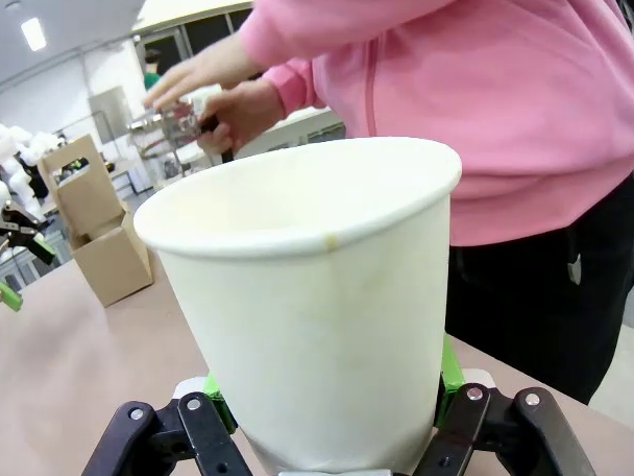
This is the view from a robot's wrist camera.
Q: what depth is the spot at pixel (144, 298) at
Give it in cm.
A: 46.6
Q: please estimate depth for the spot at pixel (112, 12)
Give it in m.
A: 3.686
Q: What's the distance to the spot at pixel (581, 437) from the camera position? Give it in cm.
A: 15.9
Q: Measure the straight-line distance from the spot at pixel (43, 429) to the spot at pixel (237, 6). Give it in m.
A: 6.810
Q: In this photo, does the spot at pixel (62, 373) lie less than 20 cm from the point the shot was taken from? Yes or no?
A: no
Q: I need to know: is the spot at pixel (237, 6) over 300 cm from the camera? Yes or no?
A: yes
